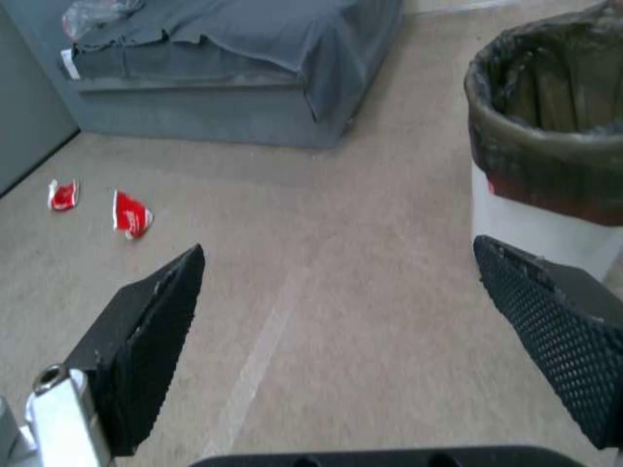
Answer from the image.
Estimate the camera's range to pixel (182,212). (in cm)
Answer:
Approximately 92.6 cm.
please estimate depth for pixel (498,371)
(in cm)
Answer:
I'd say 45.8 cm.
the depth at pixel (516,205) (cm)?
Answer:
Maybe 41.3 cm.
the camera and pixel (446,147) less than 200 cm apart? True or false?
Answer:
True
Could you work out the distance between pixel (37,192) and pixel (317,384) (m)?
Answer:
Best guess: 1.372 m.
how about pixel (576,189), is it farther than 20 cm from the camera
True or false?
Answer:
True
